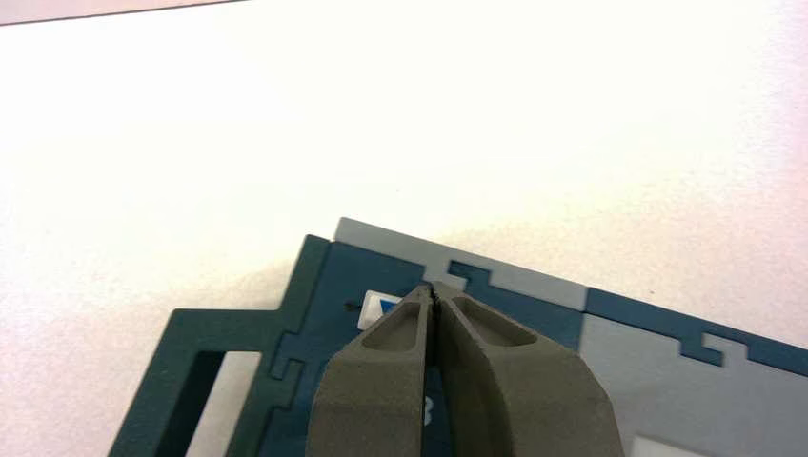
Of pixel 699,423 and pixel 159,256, pixel 699,423 is higher.
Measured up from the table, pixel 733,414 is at 86 mm.
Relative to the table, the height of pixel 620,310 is 86 mm.
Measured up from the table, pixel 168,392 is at 87 mm.
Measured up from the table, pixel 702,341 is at 86 mm.
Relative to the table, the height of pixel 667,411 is 86 mm.
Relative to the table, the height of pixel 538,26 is 0 mm.
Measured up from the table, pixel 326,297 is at 87 mm.
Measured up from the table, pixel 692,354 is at 86 mm.
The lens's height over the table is 242 mm.
